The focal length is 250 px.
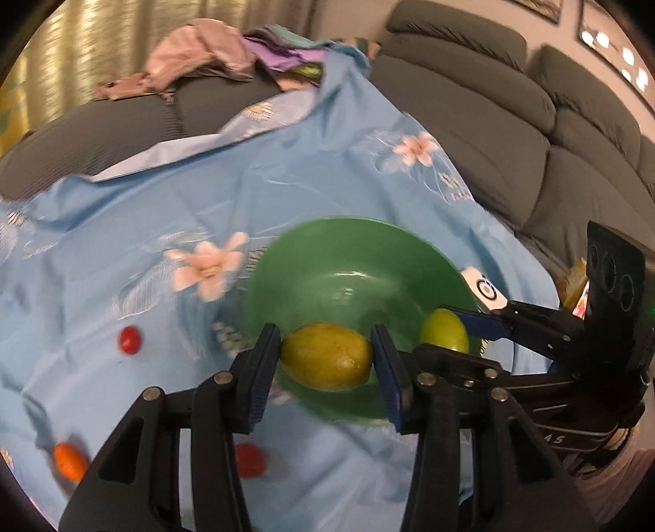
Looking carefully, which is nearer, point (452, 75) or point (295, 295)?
point (295, 295)

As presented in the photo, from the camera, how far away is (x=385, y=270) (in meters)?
0.249

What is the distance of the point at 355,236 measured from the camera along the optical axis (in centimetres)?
24.6

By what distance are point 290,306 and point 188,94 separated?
64.7cm

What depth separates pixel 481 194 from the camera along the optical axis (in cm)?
61.8

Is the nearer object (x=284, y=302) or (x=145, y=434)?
(x=145, y=434)

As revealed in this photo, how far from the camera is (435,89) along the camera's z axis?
0.624 metres

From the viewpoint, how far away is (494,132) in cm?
57.6

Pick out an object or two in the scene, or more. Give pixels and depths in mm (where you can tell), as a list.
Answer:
- orange fruit (70, 461)
- yellow-green mango (328, 356): 98 mm
- blue flowered cloth (328, 172)
- green bowl (348, 254)

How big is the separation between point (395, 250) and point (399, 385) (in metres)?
0.192

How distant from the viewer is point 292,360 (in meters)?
0.104

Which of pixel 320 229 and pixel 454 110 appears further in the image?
pixel 454 110

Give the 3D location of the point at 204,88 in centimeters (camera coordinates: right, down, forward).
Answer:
(-32.4, -47.5, 47.8)

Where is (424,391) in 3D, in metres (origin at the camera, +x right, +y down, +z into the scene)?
(0.028, 0.036, 0.063)

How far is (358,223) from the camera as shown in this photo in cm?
24.4

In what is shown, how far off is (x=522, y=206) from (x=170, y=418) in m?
0.851

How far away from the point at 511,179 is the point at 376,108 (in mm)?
462

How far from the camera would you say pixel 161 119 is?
0.457 metres
